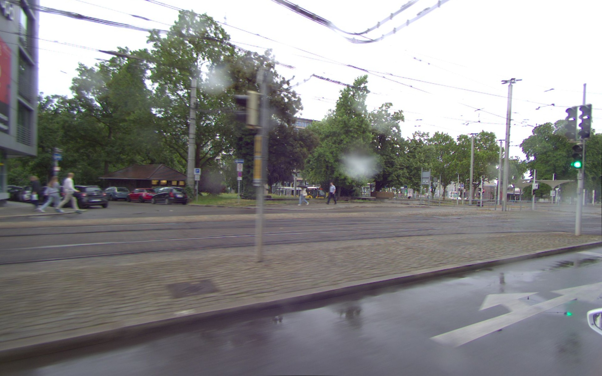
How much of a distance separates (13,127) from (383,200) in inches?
1160

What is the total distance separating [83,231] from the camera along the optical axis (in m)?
7.49

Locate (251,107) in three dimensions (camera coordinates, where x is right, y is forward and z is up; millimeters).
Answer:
(-908, 5438, 1401)

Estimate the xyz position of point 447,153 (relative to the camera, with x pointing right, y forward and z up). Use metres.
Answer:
(32.04, 68.40, 7.81)

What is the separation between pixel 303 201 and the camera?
25784 millimetres

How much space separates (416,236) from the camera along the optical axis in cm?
832

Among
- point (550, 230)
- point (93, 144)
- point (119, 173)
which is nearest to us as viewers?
point (550, 230)

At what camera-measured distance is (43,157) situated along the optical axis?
49.5m

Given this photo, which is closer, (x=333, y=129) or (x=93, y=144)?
(x=333, y=129)

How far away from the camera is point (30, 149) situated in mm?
21422

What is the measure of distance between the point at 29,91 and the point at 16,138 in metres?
4.93

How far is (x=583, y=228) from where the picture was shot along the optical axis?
11.7 meters

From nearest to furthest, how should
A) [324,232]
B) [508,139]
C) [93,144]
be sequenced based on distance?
[324,232], [508,139], [93,144]

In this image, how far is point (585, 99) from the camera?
10.5m

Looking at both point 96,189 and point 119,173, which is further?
point 119,173

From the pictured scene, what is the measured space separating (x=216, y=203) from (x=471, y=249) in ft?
65.1

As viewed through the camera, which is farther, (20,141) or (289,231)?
(20,141)

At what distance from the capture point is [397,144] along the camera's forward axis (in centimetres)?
4889

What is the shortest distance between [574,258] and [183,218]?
14.1 m

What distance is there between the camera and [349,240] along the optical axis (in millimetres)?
7312

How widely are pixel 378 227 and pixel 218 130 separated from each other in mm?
26017

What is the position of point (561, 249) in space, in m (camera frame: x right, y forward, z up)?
(6.57, 7.85, -1.45)

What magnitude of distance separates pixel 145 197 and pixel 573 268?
32.5 meters
